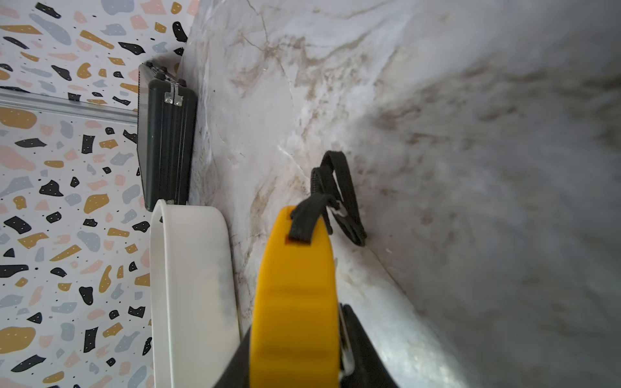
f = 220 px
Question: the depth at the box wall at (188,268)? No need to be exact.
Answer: 20 cm.

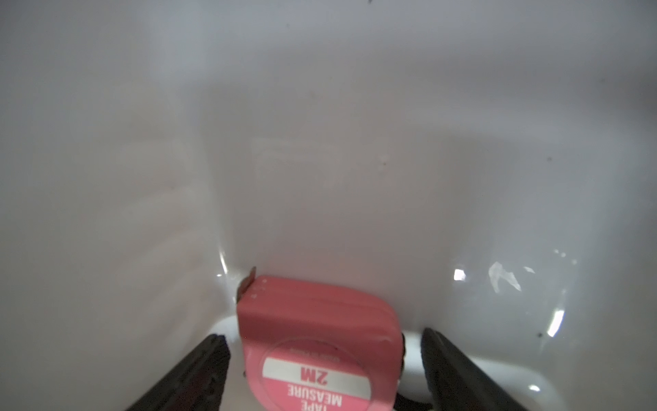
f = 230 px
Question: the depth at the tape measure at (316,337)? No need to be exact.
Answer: 8 cm.

